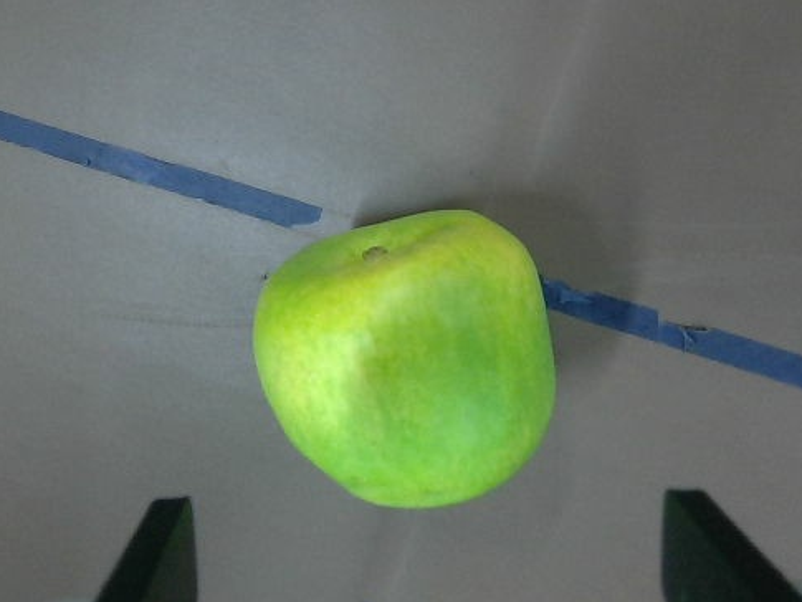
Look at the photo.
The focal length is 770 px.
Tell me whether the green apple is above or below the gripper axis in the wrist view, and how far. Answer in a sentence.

From the hand camera's perspective, the green apple is offset from the gripper centerline by 25 mm up.

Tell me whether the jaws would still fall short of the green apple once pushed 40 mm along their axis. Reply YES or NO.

NO.

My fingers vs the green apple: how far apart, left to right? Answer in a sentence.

The left/right displacement of the green apple relative to the tool tip is 3 mm to the left.

